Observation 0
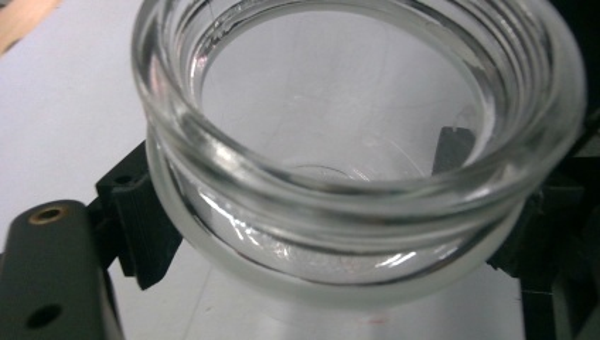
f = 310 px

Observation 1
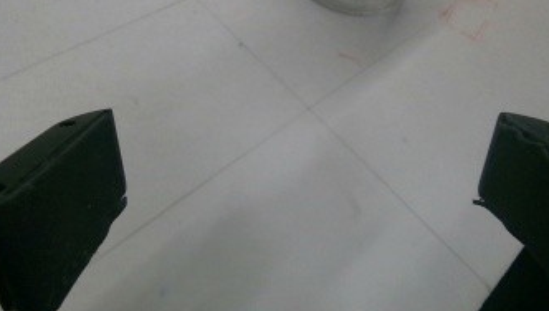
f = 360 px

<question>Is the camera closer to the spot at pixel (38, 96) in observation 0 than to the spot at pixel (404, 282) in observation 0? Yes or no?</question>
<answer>No.</answer>
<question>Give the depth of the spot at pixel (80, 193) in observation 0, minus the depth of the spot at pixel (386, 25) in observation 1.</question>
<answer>1.4 inches.</answer>
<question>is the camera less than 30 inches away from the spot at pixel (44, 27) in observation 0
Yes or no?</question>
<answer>Yes.</answer>
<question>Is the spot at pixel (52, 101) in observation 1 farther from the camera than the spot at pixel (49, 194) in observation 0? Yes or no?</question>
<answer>No.</answer>
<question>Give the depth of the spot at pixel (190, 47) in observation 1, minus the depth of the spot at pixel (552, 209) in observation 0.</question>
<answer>4.2 inches.</answer>
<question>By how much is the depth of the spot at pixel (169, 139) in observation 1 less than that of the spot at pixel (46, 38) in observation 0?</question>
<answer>7.3 inches.</answer>
